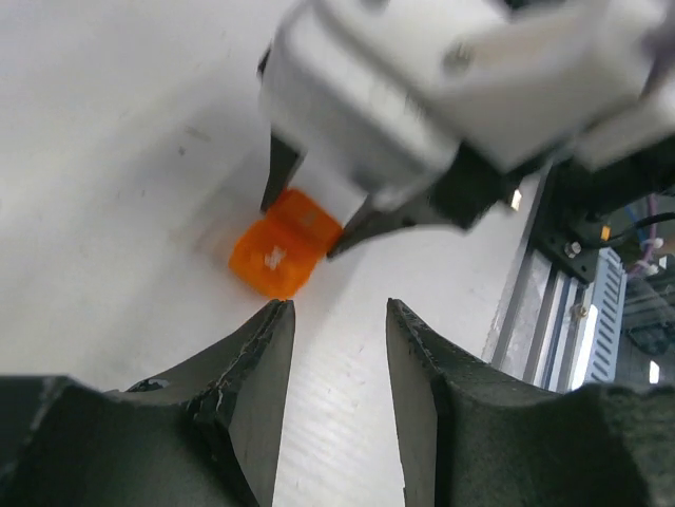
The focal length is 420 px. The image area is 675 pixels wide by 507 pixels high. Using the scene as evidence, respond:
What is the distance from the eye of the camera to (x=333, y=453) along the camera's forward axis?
214 mm

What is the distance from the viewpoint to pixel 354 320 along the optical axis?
0.812 feet

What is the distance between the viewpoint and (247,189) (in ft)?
0.811

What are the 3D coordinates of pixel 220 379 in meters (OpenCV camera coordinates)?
(-0.022, 0.023, 0.076)

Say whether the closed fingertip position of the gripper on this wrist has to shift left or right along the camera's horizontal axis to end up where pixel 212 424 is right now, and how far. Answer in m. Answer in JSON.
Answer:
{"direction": "left", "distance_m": 0.020}

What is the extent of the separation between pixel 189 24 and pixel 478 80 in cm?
26.5

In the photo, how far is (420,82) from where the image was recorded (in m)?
0.075

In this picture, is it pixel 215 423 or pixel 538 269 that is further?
pixel 538 269

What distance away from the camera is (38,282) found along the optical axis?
0.603 feet

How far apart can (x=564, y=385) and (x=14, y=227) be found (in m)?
0.358

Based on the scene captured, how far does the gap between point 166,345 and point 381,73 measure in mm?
170

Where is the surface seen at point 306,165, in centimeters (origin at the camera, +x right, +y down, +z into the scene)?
(-2.1, -6.1, 27.3)

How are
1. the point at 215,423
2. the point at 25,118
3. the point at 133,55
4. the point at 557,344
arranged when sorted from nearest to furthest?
the point at 215,423, the point at 25,118, the point at 133,55, the point at 557,344

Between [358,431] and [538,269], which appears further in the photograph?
[538,269]

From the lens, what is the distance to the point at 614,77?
58 mm

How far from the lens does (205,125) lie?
0.250 meters

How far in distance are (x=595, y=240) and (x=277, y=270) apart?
0.314 m

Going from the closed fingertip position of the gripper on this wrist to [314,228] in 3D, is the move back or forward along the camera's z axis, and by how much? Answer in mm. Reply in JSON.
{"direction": "forward", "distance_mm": 81}

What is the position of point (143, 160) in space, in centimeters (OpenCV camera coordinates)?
(-10.6, -5.3, 22.5)

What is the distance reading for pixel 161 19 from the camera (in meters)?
0.263

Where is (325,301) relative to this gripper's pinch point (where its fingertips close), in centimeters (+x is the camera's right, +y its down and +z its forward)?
(-0.8, 0.8, 9.4)

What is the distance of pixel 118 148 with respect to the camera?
0.222m

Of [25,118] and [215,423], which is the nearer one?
[215,423]

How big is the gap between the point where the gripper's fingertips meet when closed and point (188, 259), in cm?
10.5

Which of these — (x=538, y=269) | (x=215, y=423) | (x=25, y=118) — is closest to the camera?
(x=215, y=423)

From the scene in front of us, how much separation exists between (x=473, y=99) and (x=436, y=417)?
56mm

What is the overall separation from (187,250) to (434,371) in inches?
6.72
